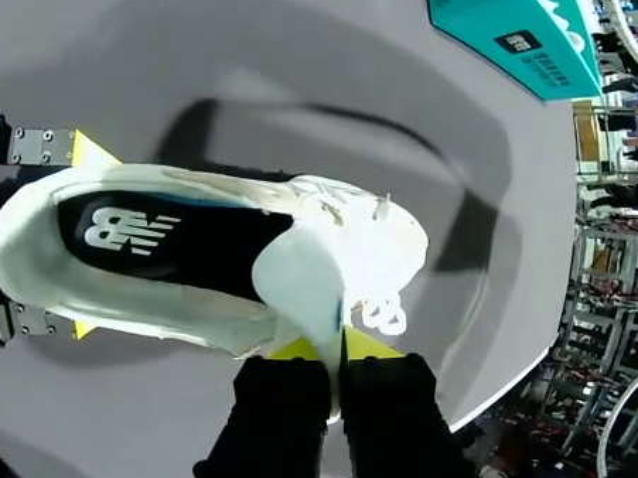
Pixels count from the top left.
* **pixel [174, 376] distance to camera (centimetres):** 21.2
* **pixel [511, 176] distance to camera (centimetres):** 38.5
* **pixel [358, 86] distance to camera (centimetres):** 25.0
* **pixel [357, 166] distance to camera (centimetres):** 26.0
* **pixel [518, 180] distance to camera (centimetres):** 39.7
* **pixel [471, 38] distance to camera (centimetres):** 28.9
